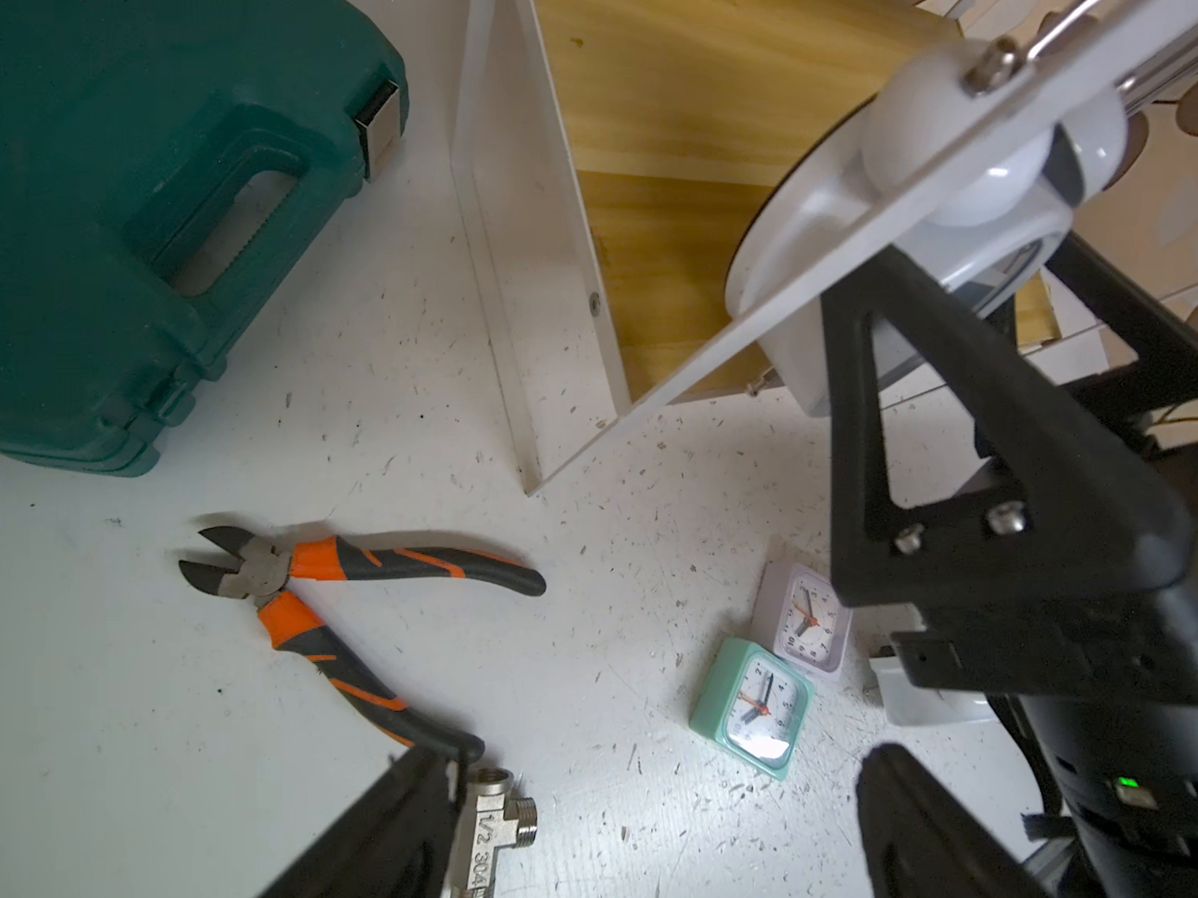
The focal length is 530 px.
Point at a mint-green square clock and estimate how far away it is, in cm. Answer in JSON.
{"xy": [753, 704], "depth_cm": 31.8}
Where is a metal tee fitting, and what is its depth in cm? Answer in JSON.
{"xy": [496, 822], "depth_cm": 25.1}
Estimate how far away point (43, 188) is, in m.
0.20
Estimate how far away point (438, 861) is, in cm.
8.8
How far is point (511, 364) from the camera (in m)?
0.32
